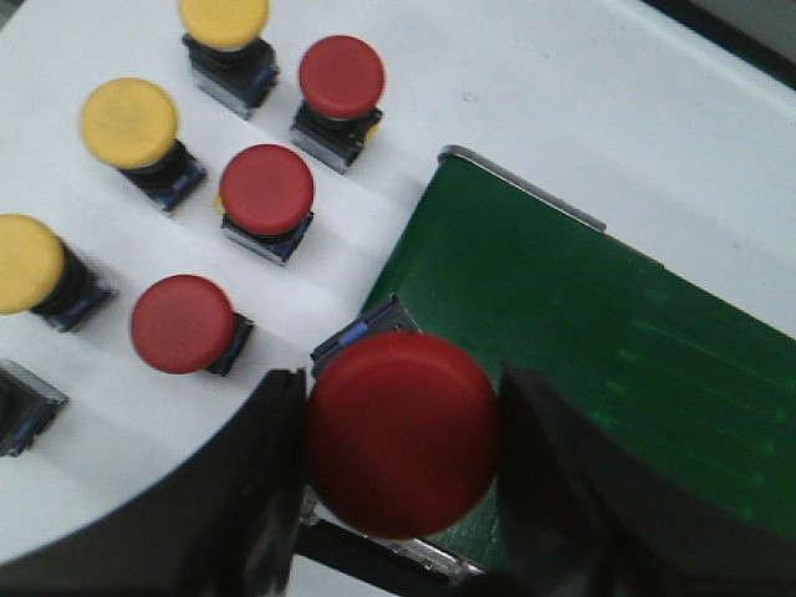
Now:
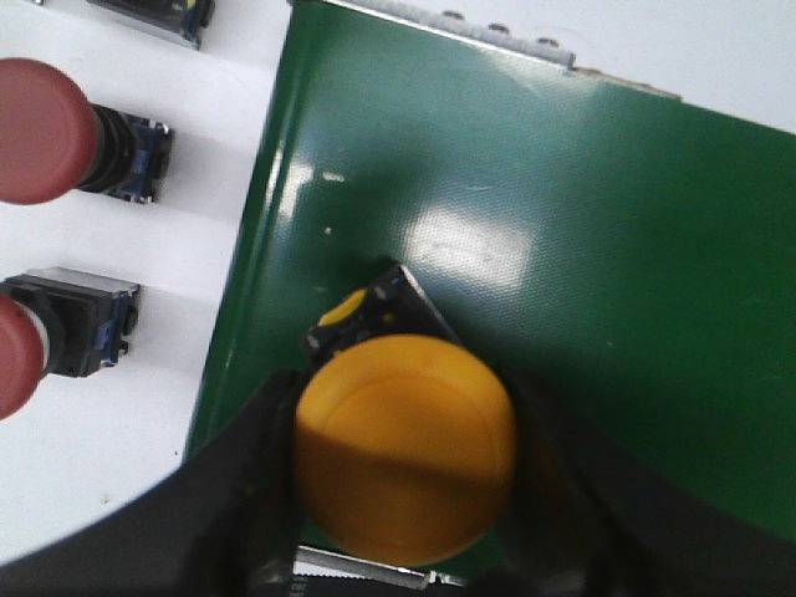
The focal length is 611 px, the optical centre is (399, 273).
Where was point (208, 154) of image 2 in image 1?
[330, 242]
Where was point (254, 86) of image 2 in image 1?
[373, 206]
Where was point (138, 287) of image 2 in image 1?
[253, 324]
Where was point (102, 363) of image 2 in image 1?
[222, 370]
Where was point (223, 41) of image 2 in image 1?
[360, 173]
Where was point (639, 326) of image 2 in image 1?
[627, 405]
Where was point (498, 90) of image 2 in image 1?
[557, 235]
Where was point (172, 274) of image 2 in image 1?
[280, 320]
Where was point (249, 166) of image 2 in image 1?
[356, 257]
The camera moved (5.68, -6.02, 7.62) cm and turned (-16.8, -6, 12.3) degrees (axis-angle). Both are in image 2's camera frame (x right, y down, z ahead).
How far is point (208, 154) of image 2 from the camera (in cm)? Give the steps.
In image 1: (330, 242)
Lens distortion: small
Without the rotation = (330, 242) rotated by (16.8, 6, -12.3) degrees = (367, 66)
Shift in x = 367 - 208 = 159 px
Pixels from centre = 367 - 399 = -32 px
Depth = (focal length · move right - pixels from centre · move ahead) / shift = (611 · 5.68 - (-32) · 7.62) / 159 = (3470.48 - (-243.84)) / 159 = 3714.32 / 159 = 23.4 cm
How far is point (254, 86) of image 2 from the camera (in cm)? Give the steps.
In image 1: (373, 206)
Lens distortion: small
Without the rotation = (373, 206) rotated by (16.8, 6, -12.3) degrees = (402, 15)
Shift in x = 402 - 254 = 148 px
Pixels from centre = 402 - 399 = 3 px
Depth = (focal length · move right - pixels from centre · move ahead) / shift = (611 · 5.68 - 3 · 7.62) / 148 = (3470.48 - 22.86) / 148 = 3447.62 / 148 = 23.3 cm
